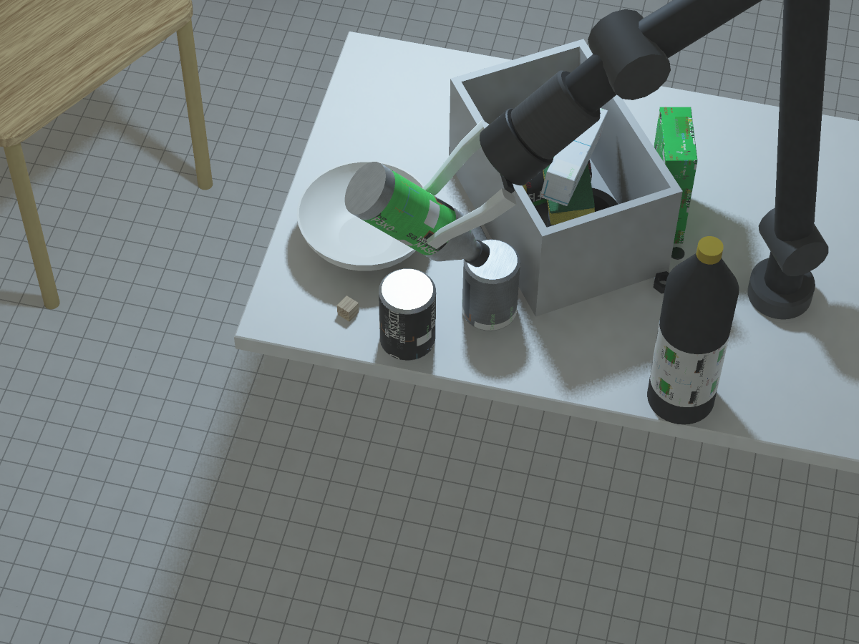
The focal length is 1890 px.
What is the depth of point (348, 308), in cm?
252.5
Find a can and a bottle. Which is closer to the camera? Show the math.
Can: at (492, 288), depth ~ 245.0 cm
Bottle: at (409, 214), depth ~ 212.1 cm
Depths: 212.1 < 245.0
Answer: bottle
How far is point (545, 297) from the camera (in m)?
2.518
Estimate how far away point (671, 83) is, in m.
3.723
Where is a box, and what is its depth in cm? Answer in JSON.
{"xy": [571, 164], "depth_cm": 245.2}
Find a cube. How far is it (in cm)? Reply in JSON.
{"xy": [348, 308], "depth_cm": 252.5}
